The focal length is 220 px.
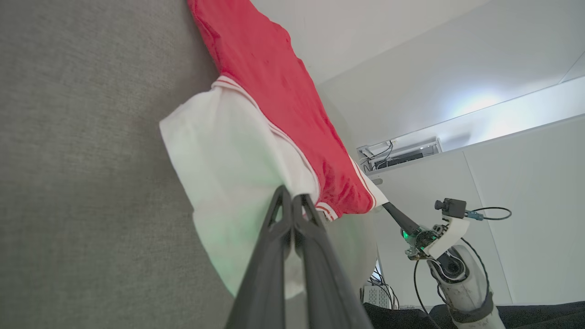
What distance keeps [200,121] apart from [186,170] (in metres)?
0.033

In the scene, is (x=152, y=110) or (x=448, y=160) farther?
(x=448, y=160)

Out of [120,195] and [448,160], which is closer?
[120,195]

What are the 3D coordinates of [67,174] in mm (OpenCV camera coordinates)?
(-117, 9, 113)

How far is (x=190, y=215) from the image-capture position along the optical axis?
0.533 feet

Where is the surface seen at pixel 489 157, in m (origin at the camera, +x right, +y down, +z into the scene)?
(1.017, 0.005, 1.117)

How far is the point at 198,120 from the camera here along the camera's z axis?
141 millimetres

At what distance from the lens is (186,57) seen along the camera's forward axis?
18.8cm

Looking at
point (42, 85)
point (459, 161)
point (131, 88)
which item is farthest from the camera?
point (459, 161)

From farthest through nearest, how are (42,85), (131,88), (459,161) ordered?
(459,161)
(131,88)
(42,85)

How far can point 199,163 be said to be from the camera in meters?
0.129

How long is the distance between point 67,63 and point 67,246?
0.101 metres

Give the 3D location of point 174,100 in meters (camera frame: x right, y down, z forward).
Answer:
(-0.089, -0.043, 0.170)

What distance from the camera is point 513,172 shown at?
1.048m

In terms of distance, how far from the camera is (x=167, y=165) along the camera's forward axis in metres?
0.155

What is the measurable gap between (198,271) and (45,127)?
0.416 feet

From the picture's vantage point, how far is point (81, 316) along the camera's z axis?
0.108 m

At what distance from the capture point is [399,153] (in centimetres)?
167.8

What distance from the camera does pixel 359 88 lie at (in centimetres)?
96.2

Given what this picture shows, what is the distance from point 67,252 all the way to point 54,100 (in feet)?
0.263

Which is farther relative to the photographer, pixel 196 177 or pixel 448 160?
pixel 448 160

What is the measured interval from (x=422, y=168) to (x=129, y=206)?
1.466m

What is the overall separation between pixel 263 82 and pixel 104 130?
157 millimetres
